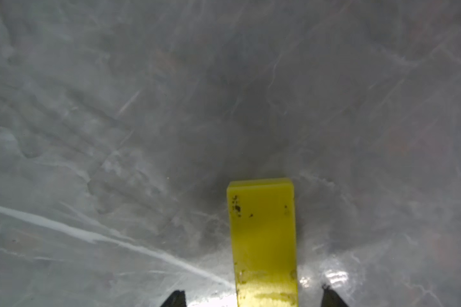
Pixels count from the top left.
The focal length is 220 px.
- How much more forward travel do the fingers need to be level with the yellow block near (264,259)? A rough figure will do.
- 1 cm
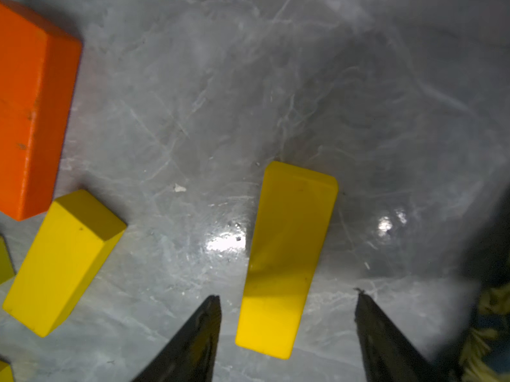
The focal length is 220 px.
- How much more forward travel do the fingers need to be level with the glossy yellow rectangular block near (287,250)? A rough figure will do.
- 1 cm
